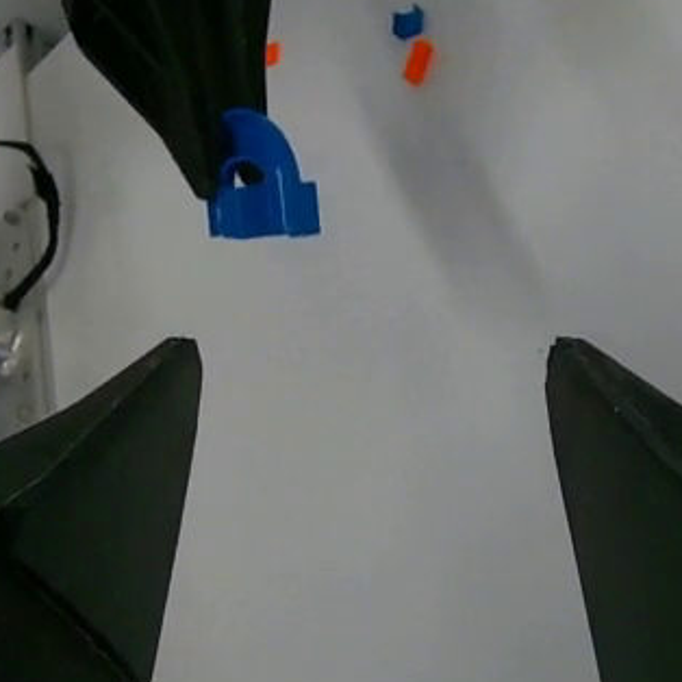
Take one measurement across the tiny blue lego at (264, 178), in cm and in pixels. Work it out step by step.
Real size ≈ 3.6 cm
Endpoints: (264, 116), (264, 235)
Apparent size = 235 - 116 = 119 px
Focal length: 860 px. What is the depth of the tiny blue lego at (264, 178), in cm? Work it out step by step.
Depth = focal length * real size / apparent size = 860 * 3.6 / 119 = 26.0 cm
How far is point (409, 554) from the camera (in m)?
0.39
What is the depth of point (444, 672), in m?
0.36
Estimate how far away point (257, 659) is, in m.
0.42
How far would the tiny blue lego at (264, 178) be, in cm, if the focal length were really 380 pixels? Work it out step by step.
Depth = focal length * real size / apparent size = 380 * 3.6 / 119 = 11.5 cm
